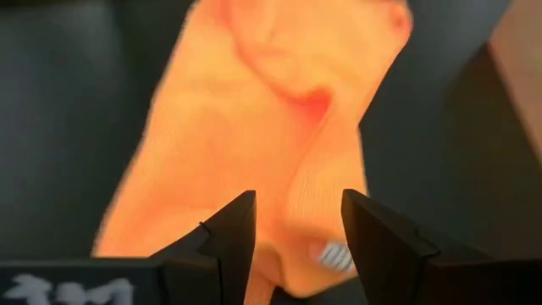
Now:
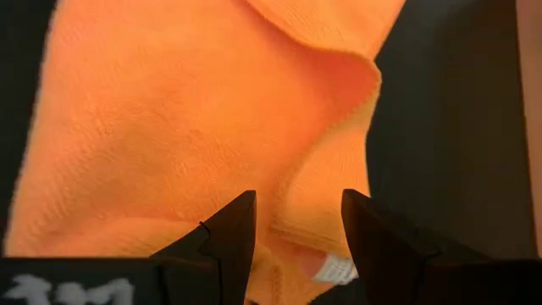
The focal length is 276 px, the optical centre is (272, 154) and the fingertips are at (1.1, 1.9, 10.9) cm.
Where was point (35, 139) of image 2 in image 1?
[132, 164]
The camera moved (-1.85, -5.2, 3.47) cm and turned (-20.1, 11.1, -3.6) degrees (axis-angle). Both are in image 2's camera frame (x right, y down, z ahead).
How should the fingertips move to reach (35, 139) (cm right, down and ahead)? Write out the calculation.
In image 1: (132, 164)
Lens distortion: small
Without the rotation = (132, 164) rotated by (20.1, -11.1, 3.6) degrees = (47, 45)
Shift in y = 45 - 139 = -94 px
Pixels from centre = 45 - 154 = -109 px
Depth = (focal length * move down - pixels from centre * move ahead) / shift = (276 * (-5.2) - (-109) * 3.47) / (-94) = (-1435.2 - (-378.23)) / (-94) = -1056.97 / (-94) = 11.2 cm
Right of the camera = (x - centre x) * depth / focal length = (35 - 272) * 11.2 / 276 = -9.6 cm
Down from the camera = (y - centre y) * depth / focal length = (139 - 154) * 11.2 / 276 = -0.6 cm
Offset = (right, down, depth) - fingertips = (-9.6, -0.6, 11.2) - (1.1, 1.9, 10.9) = (-10.7, -2.5, 0.3) cm
If I closed now, would that point be between the fingertips? no
